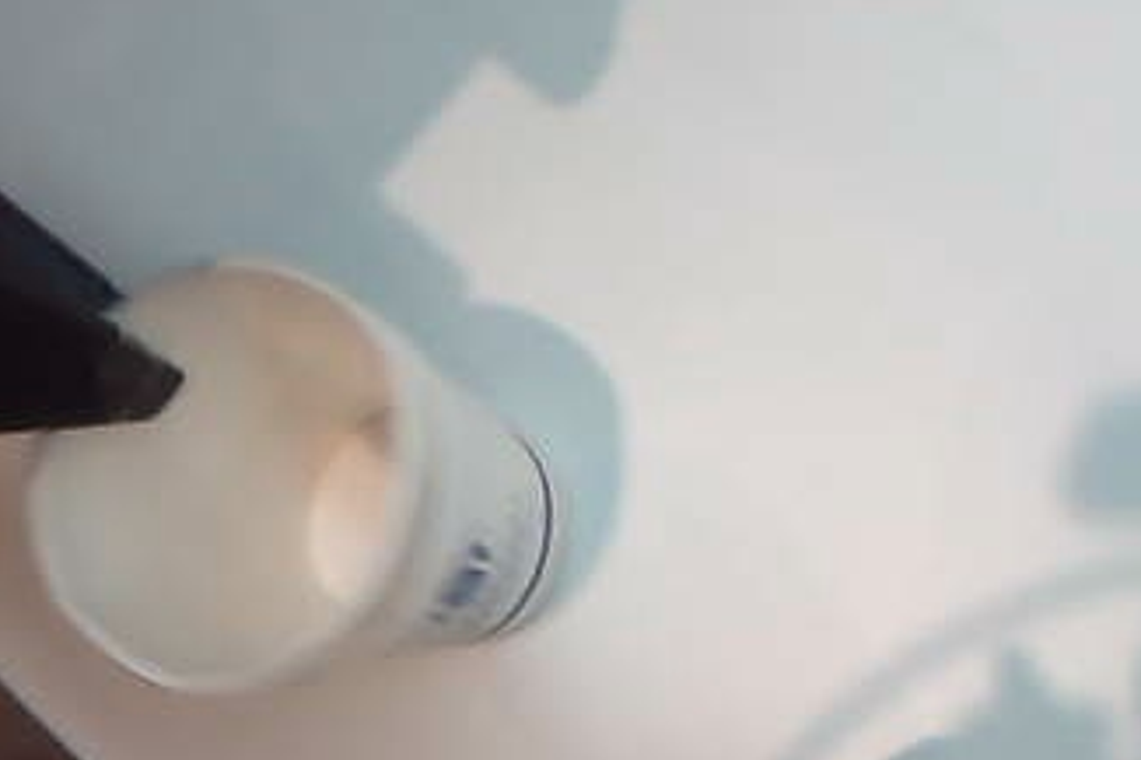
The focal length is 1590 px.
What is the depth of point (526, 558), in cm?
34.5
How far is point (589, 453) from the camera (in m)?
0.372
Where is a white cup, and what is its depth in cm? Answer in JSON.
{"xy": [320, 502], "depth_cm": 36.7}
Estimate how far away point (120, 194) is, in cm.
40.8
